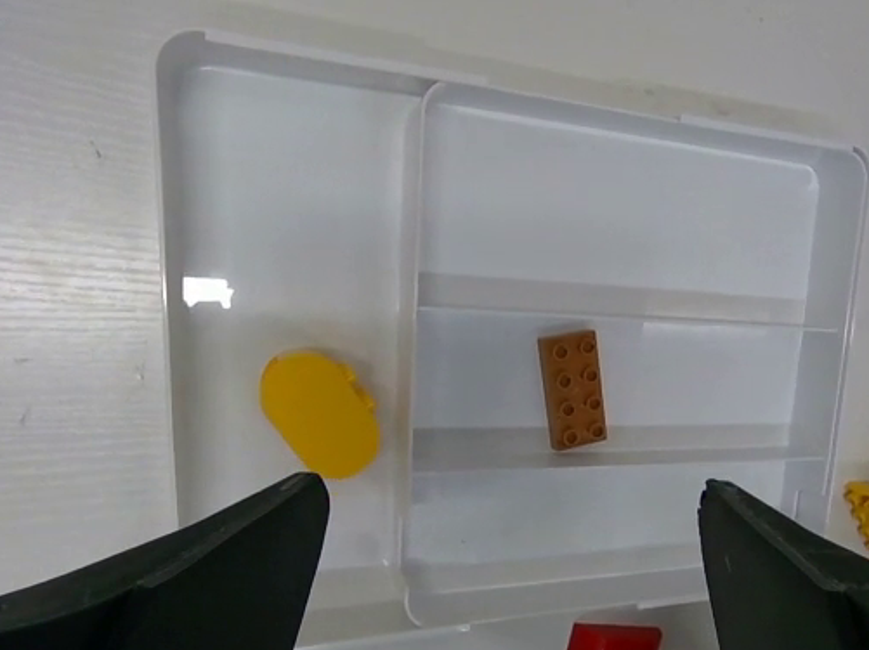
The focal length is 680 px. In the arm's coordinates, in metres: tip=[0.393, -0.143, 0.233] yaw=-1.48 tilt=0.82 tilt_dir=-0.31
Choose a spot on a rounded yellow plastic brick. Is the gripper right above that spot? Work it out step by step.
Rounded yellow plastic brick: pixel (314, 401)
Where the gripper would land: (367, 396)
Offset right in the image ≈ -0.023 m
Offset up in the image ≈ -0.001 m
Image right, in the arm's axes = (cos(yaw), sin(yaw)) = (cos(-1.48), sin(-1.48)) = (0.091, -0.996)
Image up, in the arm's axes = (-sin(yaw), cos(yaw)) = (0.996, 0.091)
Move = offset right * image right + offset up * image up = -0.023 * (0.091, -0.996) + (-0.001) * (0.996, 0.091) = (-0.003, 0.023) m
Target = tip + move = (0.393, -0.143) + (-0.003, 0.023) = (0.390, -0.120) m
Length of the move = sqrt((-0.003)^2 + 0.023^2) = 0.023 m
Lined up (within 0.02 m)? 0.023 >= 0.02, so no
